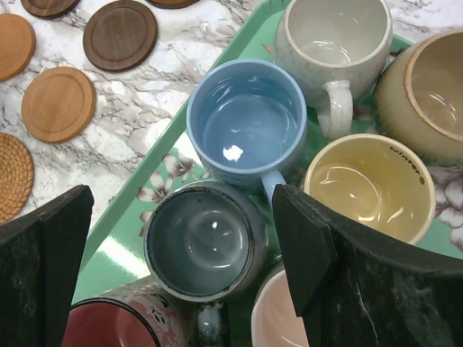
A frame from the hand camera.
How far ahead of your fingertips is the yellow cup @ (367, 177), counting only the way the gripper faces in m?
0.093 m.
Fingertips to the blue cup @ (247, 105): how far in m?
0.216 m.
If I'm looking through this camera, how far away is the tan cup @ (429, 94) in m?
0.310 m.
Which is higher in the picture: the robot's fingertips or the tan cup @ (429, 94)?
The tan cup @ (429, 94).
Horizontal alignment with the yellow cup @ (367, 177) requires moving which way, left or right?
Right.
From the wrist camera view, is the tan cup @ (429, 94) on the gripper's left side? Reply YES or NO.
NO.
